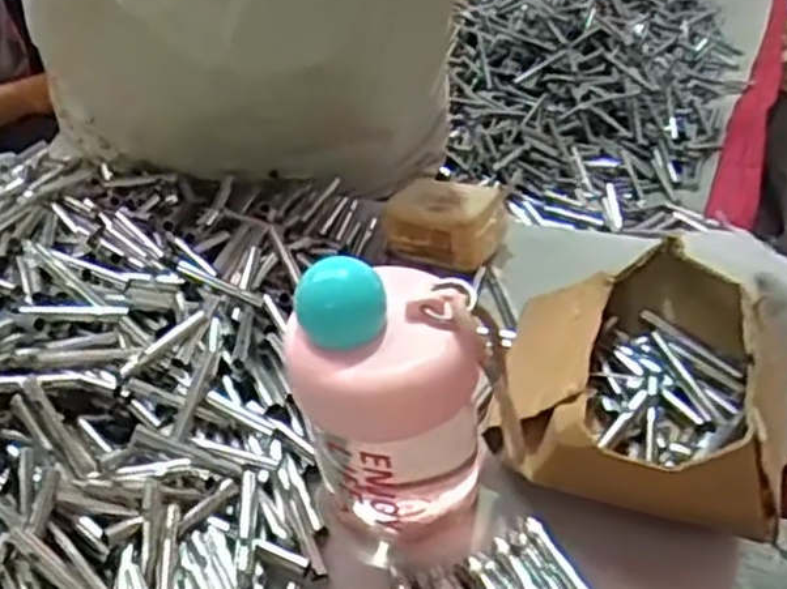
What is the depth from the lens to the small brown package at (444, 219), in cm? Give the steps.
Edges: (380, 225), (506, 225)
Actual span across the line of sight: about 9.5 cm
Span in the image = 506 - 380 = 126 px
Focal length: about 840 px
Depth = focal length * actual span / span in the image = 840 * 9.5 / 126 = 63.3 cm
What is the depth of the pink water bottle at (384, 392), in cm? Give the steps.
Edges: (380, 266), (384, 567)
Actual span across the line of sight: about 15.1 cm
Span in the image = sqrt((384 - 380)^2 + (567 - 266)^2) = 301 px
Depth = focal length * actual span / span in the image = 840 * 15.1 / 301 = 42.1 cm
